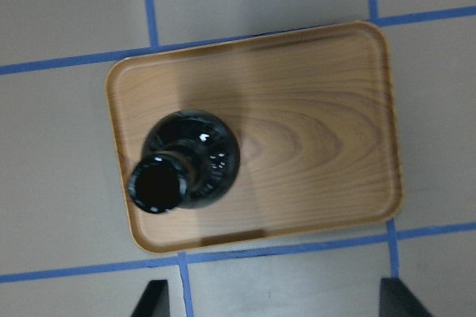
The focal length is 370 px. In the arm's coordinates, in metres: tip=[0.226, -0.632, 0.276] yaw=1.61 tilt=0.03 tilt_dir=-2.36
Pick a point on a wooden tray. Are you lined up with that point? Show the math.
Wooden tray: pixel (304, 96)
Where the gripper would land: (258, 187)
Offset right in the image ≈ 0.051 m
Offset up in the image ≈ 0.102 m
Image right, in the arm's axes = (cos(yaw), sin(yaw)) = (cos(1.61), sin(1.61)) = (-0.039, 0.999)
Image up, in the arm's axes = (-sin(yaw), cos(yaw)) = (-0.999, -0.039)
Move = offset right × image right + offset up × image up = 0.051 × (-0.039, 0.999) + 0.102 × (-0.999, -0.039) = (-0.104, 0.047) m
New position = tip + move = (0.226, -0.632) + (-0.104, 0.047) = (0.122, -0.585) m
Distance to move = √((-0.104)² + 0.047²) = 0.114 m
Lined up (within 0.02 m)? 0.114 ≥ 0.02, so no
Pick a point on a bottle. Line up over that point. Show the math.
Bottle: pixel (188, 166)
Where the gripper would land: (258, 187)
Offset right in the image ≈ -0.050 m
Offset up in the image ≈ 0.044 m
Image right, in the arm's axes = (cos(yaw), sin(yaw)) = (cos(1.61), sin(1.61)) = (-0.039, 0.999)
Image up, in the arm's axes = (-sin(yaw), cos(yaw)) = (-0.999, -0.039)
Move = offset right × image right + offset up × image up = -0.050 × (-0.039, 0.999) + 0.044 × (-0.999, -0.039) = (-0.042, -0.052) m
New position = tip + move = (0.226, -0.632) + (-0.042, -0.052) = (0.184, -0.684) m
Distance to move = √((-0.042)² + (-0.052)²) = 0.067 m
Lined up before the move (within 0.02 m)? 0.067 ≥ 0.02, so no
